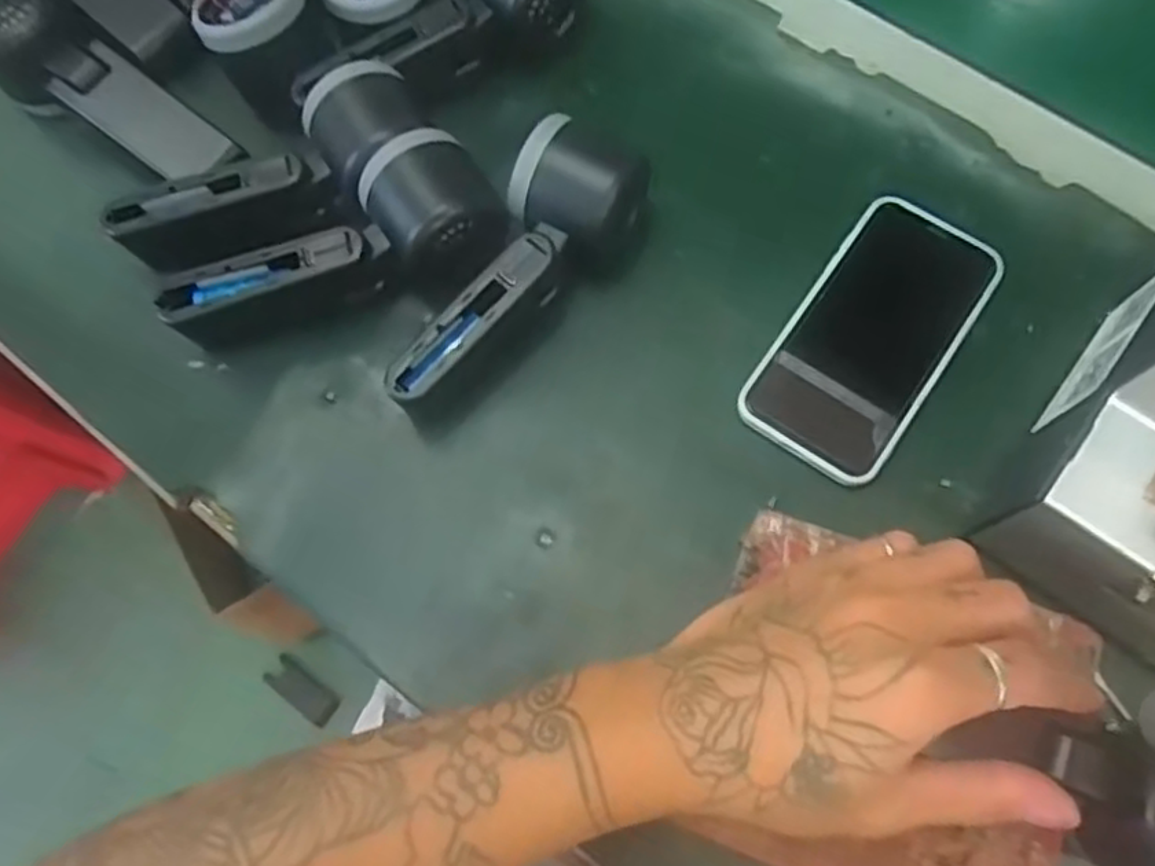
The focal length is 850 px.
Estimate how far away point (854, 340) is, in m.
0.411
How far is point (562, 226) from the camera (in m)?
0.378
